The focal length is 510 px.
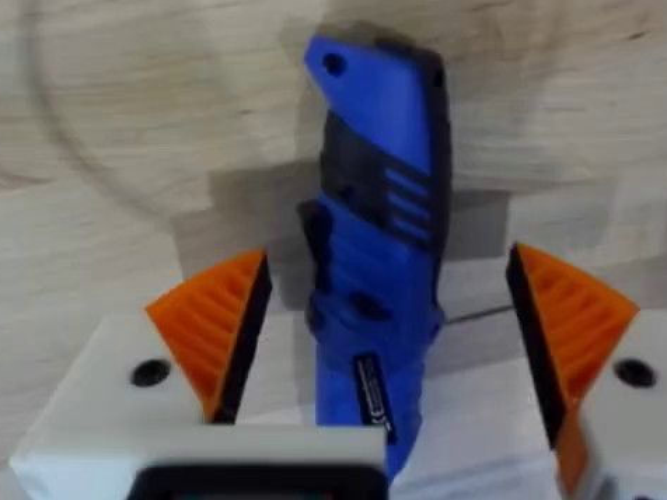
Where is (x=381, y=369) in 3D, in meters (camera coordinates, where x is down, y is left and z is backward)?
(0.046, -0.019, -0.199)

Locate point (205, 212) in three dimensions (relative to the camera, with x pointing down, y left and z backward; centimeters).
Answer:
(-1.5, 5.1, -21.0)

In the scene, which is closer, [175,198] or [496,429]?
[175,198]

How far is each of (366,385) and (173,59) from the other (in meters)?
0.139

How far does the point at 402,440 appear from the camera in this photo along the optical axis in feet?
0.734

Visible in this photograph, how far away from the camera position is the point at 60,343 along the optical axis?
0.777ft

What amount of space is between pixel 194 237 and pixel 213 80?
0.211 feet

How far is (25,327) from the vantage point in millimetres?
231

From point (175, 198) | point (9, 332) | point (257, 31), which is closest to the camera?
point (257, 31)

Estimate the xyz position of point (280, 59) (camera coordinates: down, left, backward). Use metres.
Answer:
(-0.068, 0.018, -0.183)

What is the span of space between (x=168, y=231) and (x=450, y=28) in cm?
13.4

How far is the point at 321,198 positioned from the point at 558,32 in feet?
0.354

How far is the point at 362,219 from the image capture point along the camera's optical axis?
0.573ft

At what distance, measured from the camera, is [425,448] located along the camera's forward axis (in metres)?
0.288

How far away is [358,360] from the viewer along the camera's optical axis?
19.7cm

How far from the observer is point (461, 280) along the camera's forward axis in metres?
0.234

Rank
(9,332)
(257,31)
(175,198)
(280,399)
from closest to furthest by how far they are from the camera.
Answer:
1. (257,31)
2. (175,198)
3. (9,332)
4. (280,399)

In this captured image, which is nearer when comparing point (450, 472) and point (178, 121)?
point (178, 121)

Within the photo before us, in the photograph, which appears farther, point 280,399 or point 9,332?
point 280,399

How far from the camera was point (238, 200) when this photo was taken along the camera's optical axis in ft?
0.683

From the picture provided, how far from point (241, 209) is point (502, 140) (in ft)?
0.357

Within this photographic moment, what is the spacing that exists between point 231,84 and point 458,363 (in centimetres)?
17.0

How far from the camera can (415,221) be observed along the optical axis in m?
0.175
